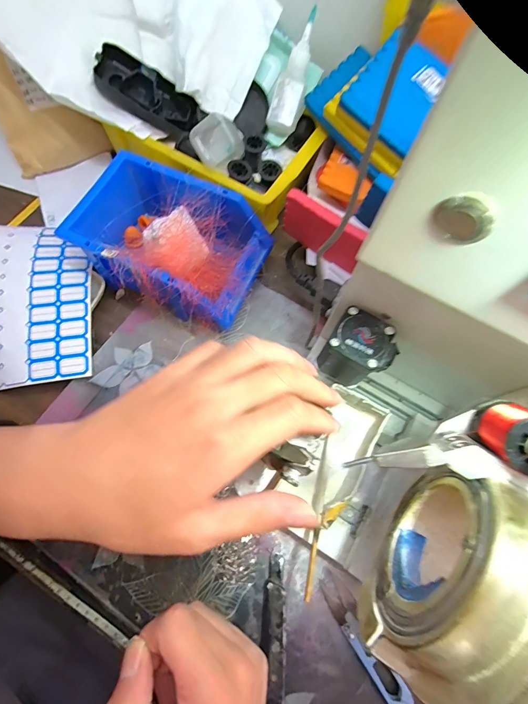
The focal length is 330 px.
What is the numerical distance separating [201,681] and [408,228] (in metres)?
0.238

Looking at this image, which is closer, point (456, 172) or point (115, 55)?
point (456, 172)

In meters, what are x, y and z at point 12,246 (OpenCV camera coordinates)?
(-0.278, -0.117, 0.362)

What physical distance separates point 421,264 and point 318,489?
0.670 ft

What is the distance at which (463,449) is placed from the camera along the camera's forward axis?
0.515 ft

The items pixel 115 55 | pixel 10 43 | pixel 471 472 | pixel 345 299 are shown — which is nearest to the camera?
pixel 471 472

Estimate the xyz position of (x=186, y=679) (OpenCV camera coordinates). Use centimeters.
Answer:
(-3.9, 16.6, 16.4)

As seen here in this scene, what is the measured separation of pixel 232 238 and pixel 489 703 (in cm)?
34.9

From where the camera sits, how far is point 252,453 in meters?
0.153

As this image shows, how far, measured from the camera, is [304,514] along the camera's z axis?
15.7 cm

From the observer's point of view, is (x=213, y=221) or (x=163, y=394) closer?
(x=163, y=394)

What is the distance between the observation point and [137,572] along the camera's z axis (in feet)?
0.917

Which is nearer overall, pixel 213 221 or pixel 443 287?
pixel 443 287

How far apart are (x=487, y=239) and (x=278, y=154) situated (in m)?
0.346

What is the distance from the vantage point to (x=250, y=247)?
0.352 metres

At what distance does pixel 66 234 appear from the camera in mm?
321

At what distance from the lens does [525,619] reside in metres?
0.119

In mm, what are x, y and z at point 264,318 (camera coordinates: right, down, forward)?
(0, -38, 377)

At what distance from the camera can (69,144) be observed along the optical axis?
41.7cm

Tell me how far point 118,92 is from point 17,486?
42.8 cm

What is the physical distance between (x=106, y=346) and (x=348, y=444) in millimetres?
267

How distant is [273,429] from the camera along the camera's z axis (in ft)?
0.514

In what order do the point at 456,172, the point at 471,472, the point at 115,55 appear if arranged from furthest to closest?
the point at 115,55 > the point at 471,472 > the point at 456,172
